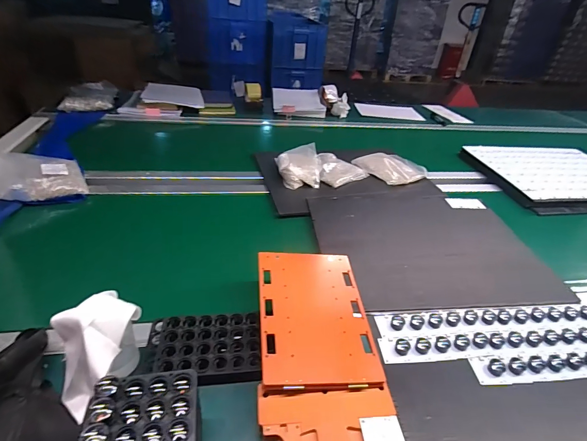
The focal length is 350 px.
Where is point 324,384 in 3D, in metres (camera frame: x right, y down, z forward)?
(0.039, 0.207, 0.436)

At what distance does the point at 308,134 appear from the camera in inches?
57.48

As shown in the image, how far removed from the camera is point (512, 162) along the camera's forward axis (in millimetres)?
1111

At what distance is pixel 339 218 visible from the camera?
0.811 metres

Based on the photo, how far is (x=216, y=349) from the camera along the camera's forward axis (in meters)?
0.492

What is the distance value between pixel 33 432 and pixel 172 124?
1.138 meters

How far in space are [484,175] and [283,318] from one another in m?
0.898

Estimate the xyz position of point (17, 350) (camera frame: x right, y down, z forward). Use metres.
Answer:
(-0.347, 0.164, 0.435)

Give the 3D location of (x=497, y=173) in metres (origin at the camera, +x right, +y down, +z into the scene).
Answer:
(0.607, -0.140, 1.029)

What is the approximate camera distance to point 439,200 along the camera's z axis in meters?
0.918

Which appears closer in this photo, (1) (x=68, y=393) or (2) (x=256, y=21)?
(1) (x=68, y=393)

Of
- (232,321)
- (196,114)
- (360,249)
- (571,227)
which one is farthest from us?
(196,114)

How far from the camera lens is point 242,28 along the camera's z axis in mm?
2286

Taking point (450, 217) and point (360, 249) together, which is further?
point (450, 217)

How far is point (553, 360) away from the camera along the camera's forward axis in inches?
20.93

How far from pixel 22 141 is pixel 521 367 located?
1.359m

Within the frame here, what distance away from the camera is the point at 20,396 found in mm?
410

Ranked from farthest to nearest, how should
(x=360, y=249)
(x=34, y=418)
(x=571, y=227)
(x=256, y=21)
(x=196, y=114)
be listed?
(x=256, y=21) > (x=196, y=114) > (x=571, y=227) > (x=360, y=249) > (x=34, y=418)

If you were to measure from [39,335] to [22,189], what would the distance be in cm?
43.6

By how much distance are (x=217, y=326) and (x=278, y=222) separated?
1.223ft

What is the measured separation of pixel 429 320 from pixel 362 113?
3.850 ft

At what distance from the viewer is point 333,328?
0.502 metres
